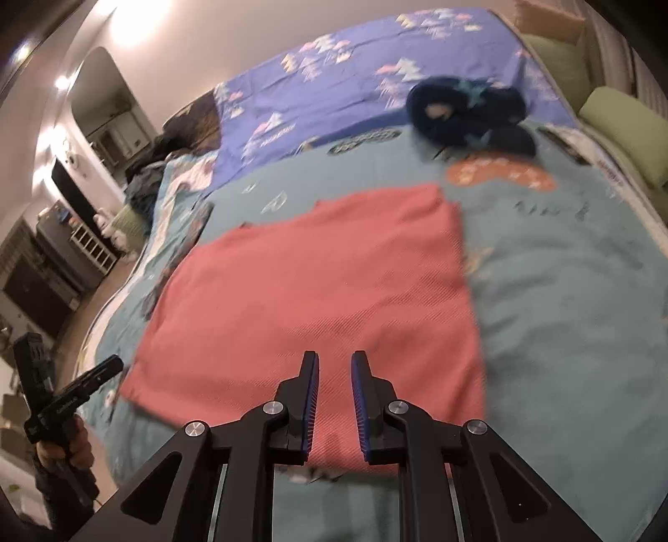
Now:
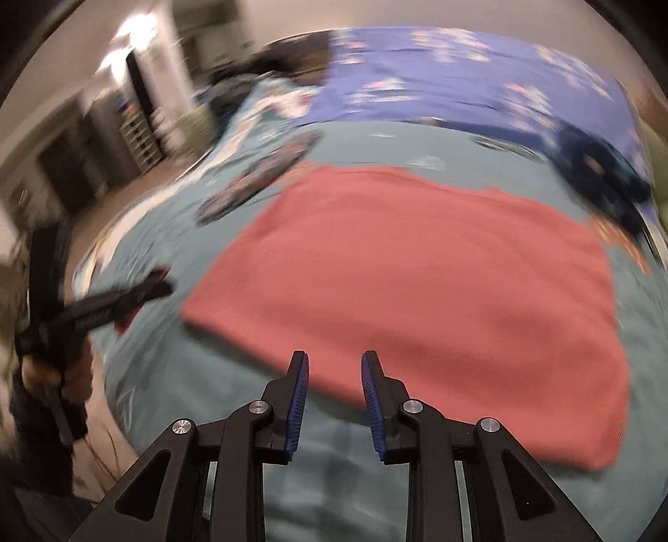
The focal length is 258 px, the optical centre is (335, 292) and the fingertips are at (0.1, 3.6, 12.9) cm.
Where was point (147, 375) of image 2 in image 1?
[123, 446]
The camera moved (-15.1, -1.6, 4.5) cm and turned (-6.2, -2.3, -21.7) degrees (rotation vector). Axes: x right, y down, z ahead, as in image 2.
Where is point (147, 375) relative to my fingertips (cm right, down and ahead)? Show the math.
In image 1: (123, 446)
Lens distortion: too large to triangulate
Estimated depth ≈ 19.0 cm
Right of the camera ≈ -18.1 cm
Down from the camera ≈ 8.0 cm
Offset = (right, down, depth) − fingertips = (-18.1, 8.0, 19.0) − (0.1, 3.6, 12.9) = (-18.2, 4.4, 6.1) cm
Would closing now pinch that exact spot? no
